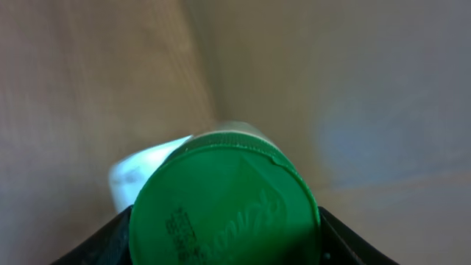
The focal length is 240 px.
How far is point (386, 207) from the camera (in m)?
0.209
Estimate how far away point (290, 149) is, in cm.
28.1
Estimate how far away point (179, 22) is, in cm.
35.6
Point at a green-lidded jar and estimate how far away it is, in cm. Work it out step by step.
Location: (224, 210)
Edge pixels: (140, 193), (310, 193)
Size in pixels = 310 - 140 = 170 px
True size ≈ 5.5 cm
Distance from the camera = focal length * true size / size in pixels = 240 * 5.5 / 170 = 7.8 cm
